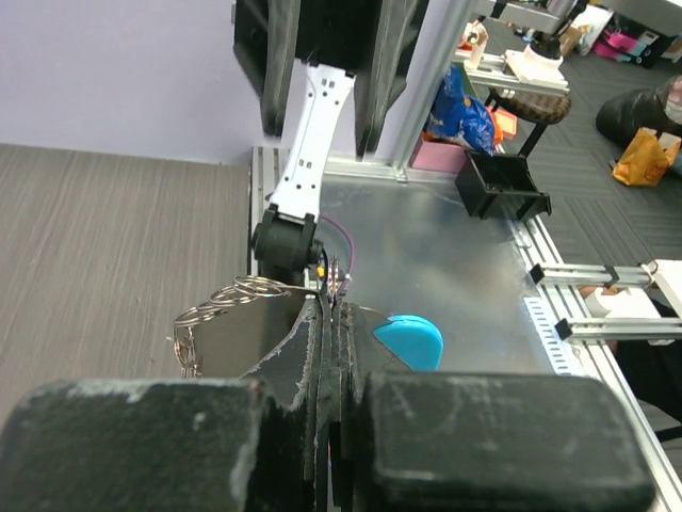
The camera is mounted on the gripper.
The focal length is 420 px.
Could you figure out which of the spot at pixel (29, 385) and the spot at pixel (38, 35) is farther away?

the spot at pixel (38, 35)

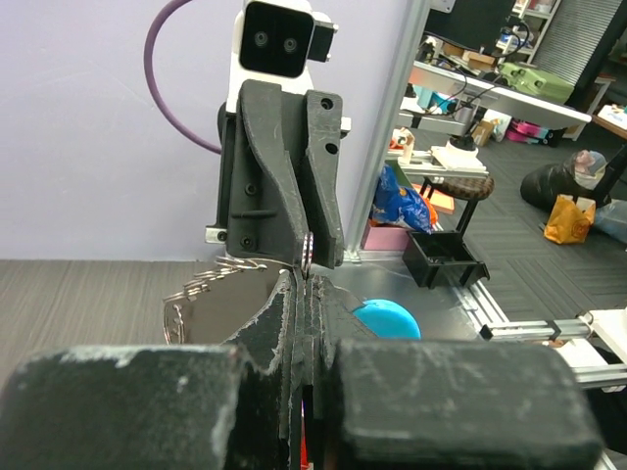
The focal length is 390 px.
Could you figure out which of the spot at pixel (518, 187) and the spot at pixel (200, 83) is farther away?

the spot at pixel (518, 187)

